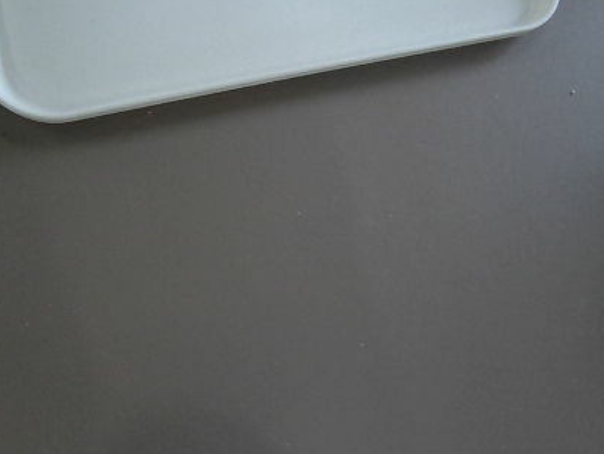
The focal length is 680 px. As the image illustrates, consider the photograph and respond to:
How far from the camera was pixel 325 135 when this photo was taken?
340mm

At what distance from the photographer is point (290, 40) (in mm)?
345

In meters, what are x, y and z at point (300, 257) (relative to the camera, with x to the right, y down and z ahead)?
(-0.001, 0.015, 0.324)

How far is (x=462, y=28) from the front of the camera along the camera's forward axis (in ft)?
1.207

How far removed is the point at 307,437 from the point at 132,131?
0.161m

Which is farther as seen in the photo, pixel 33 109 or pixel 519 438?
pixel 519 438

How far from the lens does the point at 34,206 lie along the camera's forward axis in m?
0.303

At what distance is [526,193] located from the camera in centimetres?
35.7

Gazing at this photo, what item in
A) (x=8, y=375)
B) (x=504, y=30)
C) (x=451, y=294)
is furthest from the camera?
(x=504, y=30)

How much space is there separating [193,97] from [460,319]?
6.61 inches

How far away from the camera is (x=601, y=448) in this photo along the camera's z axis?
0.334 metres

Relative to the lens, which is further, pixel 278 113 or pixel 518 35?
pixel 518 35

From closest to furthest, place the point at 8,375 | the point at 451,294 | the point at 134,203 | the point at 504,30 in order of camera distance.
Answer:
1. the point at 8,375
2. the point at 134,203
3. the point at 451,294
4. the point at 504,30

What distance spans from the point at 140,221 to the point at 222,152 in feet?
0.168

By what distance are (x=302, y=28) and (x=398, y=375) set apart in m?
0.179

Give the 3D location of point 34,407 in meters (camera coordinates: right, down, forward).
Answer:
(-0.111, 0.075, 0.286)

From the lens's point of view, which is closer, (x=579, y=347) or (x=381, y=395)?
(x=381, y=395)

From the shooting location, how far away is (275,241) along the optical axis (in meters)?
0.323

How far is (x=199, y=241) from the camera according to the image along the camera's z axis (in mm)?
315

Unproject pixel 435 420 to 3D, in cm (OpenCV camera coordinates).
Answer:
(6.2, 9.0, 32.0)

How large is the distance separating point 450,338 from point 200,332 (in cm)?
11.9

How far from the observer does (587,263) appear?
355mm

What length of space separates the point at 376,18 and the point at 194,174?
0.130 m
